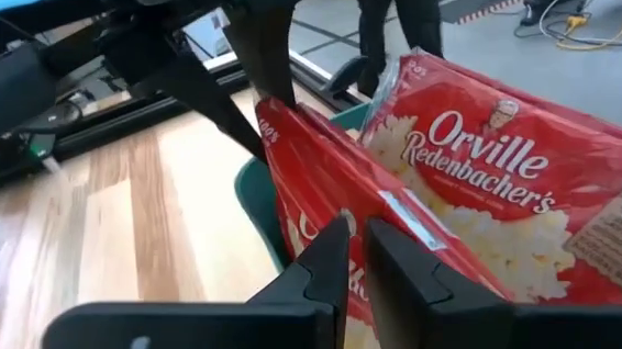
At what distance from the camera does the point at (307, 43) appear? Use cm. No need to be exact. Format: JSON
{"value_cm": 314}
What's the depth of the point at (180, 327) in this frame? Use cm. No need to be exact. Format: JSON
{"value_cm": 3}
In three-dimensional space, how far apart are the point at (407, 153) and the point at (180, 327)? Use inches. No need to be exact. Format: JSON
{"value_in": 7}
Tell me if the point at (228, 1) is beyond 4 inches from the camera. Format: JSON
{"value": true}
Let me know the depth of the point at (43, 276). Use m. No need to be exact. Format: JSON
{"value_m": 0.29}
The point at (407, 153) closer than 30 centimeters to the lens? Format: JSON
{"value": true}
